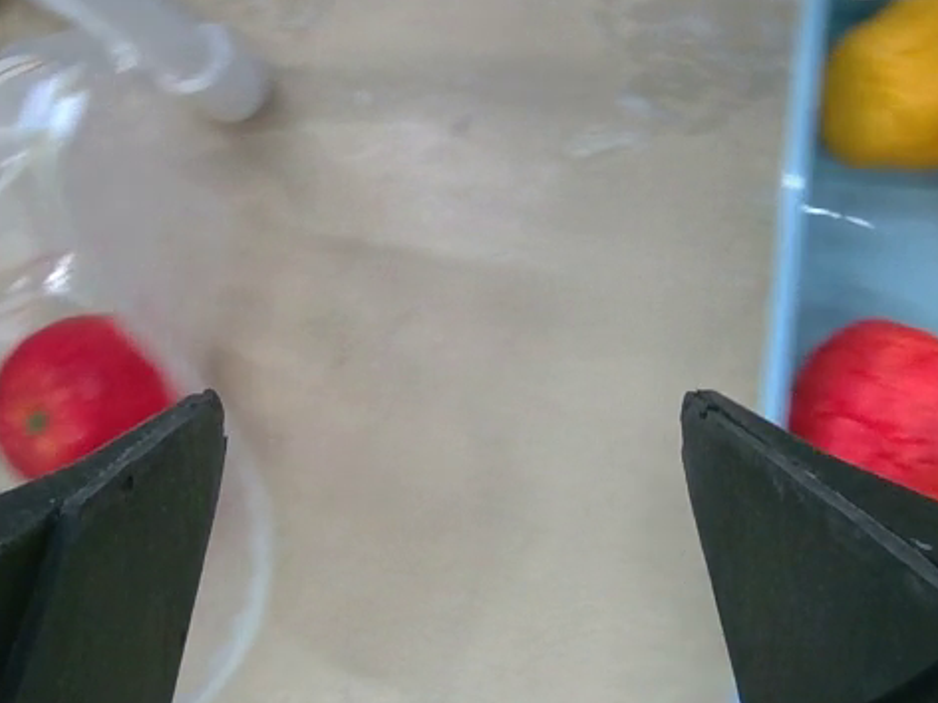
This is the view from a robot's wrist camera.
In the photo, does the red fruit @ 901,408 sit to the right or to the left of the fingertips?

Right.

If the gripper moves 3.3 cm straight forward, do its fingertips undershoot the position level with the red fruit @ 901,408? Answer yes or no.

Yes.

